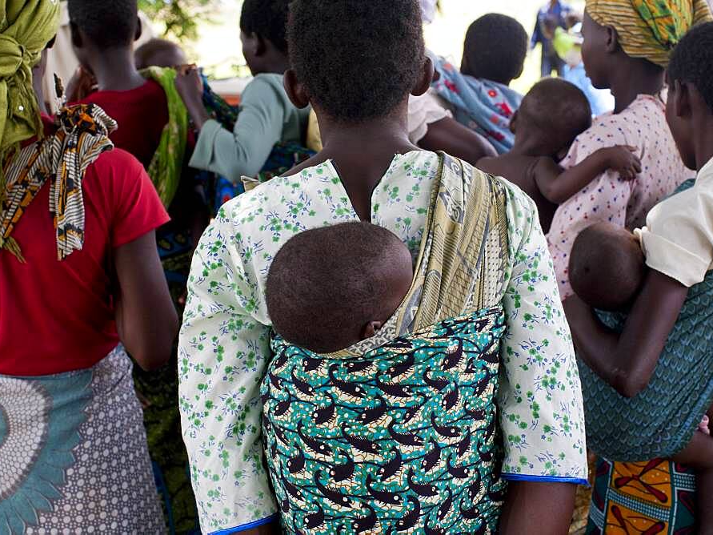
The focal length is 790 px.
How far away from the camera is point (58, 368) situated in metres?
1.96

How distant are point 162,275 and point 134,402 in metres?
0.39

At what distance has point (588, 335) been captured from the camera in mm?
2029

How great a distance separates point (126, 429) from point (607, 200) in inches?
62.6

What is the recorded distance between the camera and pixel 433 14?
3620mm

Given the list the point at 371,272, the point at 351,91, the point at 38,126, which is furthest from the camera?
the point at 38,126

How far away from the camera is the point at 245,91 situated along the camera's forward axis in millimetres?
2840

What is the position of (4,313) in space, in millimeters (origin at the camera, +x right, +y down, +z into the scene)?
(-830, 108, 1866)

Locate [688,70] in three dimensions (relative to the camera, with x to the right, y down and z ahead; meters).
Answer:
(0.88, -0.52, 2.07)

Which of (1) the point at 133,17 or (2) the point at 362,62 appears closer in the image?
(2) the point at 362,62

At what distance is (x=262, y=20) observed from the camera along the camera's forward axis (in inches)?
112

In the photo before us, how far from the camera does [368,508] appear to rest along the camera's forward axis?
137 centimetres

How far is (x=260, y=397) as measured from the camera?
1484mm

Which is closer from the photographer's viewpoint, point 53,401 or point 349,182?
point 349,182

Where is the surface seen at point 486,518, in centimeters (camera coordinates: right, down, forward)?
(24, 47, 147)

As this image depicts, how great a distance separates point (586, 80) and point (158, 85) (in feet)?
12.4

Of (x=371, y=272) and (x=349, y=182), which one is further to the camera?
(x=349, y=182)

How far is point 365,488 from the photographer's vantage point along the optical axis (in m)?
1.36

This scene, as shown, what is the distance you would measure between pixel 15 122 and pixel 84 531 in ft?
3.32

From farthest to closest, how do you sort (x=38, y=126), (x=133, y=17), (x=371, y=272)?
1. (x=133, y=17)
2. (x=38, y=126)
3. (x=371, y=272)

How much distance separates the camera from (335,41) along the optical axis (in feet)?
4.55

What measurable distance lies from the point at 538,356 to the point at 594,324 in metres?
0.68

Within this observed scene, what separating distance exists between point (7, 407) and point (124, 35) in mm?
1520
